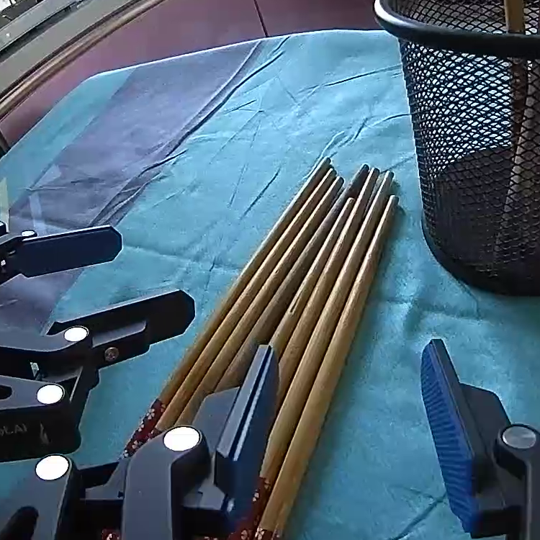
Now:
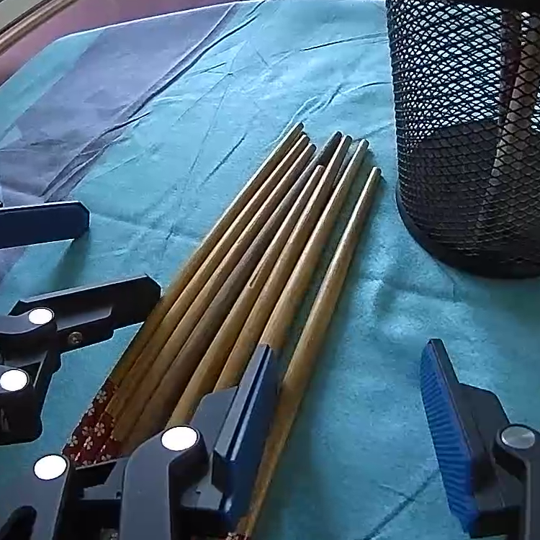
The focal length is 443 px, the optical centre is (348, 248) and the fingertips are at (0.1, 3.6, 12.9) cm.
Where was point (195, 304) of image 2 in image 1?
[237, 329]
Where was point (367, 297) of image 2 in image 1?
[397, 319]
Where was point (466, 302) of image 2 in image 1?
[488, 320]
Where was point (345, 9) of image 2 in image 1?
[366, 42]
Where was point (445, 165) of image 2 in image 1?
[462, 196]
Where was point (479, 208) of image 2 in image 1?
[496, 232]
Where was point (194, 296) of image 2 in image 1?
[236, 322]
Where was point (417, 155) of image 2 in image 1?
[437, 186]
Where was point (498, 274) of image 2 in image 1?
[517, 292]
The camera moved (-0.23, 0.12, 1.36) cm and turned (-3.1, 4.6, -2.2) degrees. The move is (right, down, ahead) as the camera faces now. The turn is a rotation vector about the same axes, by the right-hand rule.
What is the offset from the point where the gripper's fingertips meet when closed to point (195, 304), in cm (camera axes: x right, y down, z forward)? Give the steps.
Same point in image 1: (237, 329)
Lens distortion: small
Corrected for the turn = (237, 329) rotated by (3.1, -4.6, 2.2) degrees = (197, 301)
Shift in y = 301 - 304 = -3 px, too small to triangulate
Depth by eye ≈ 14.4 cm
Right of the camera ≈ -5.2 cm
Down from the camera ≈ 1.9 cm
From the fingertips = (right, down, depth) - fingertips = (-5.2, 1.9, 14.4) - (0.1, 3.6, 12.9) = (-5.3, -1.7, 1.5) cm
If I closed now, would that point be between the fingertips? no
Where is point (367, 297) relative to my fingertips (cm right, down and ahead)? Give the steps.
Same point in image 1: (397, 319)
Lens distortion: small
Corrected for the turn = (397, 319) rotated by (3.1, -4.6, 2.2) degrees = (359, 295)
Shift in x = 359 - 367 = -8 px, too small to triangulate
Depth by eye ≈ 14.5 cm
Right of the camera = (x - centre x) * depth / focal length = (367 - 348) * 14.5 / 443 = 0.6 cm
Down from the camera = (y - centre y) * depth / focal length = (297 - 248) * 14.5 / 443 = 1.6 cm
From the fingertips = (right, down, depth) - fingertips = (0.6, 1.6, 14.5) - (0.1, 3.6, 12.9) = (0.5, -2.0, 1.6) cm
If I closed now, would that point be between the fingertips? no
